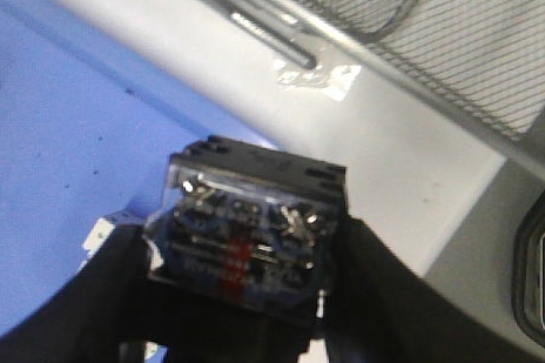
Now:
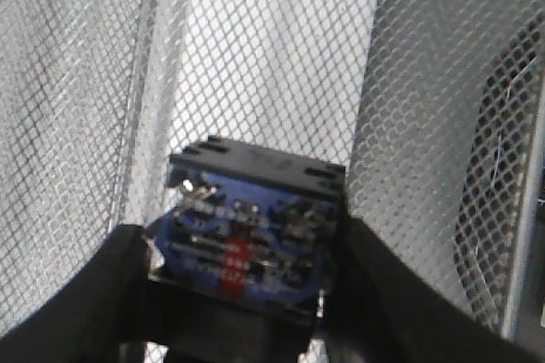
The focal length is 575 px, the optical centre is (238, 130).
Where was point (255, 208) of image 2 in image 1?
moved
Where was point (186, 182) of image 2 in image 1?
moved
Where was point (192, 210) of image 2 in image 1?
moved
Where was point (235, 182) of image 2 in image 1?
moved
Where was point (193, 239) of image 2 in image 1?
moved
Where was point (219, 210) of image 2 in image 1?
moved
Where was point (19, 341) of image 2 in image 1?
on the gripper
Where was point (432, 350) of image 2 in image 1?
on the gripper
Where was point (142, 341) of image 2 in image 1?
on the gripper
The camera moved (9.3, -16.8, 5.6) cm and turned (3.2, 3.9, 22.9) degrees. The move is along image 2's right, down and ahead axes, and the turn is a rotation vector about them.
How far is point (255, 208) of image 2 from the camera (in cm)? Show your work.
Same point in image 1: it moved, so can't triangulate
Depth ≈ 10.7 cm
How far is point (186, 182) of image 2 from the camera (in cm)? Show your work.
Same point in image 1: it moved, so can't triangulate
Depth ≈ 11.0 cm
